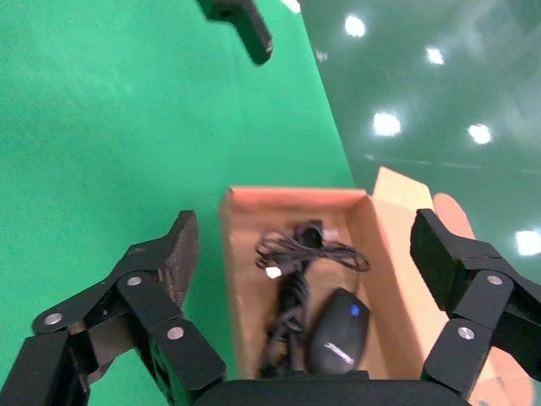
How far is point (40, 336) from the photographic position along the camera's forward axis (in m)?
0.087

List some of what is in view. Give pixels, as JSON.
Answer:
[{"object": "mouse", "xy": [339, 332]}]

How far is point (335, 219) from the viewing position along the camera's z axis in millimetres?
423

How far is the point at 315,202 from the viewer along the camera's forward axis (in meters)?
0.397

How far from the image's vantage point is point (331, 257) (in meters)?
0.381

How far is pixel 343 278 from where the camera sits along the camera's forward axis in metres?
0.387

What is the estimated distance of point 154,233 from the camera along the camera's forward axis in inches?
13.97

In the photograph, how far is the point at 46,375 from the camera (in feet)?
0.251
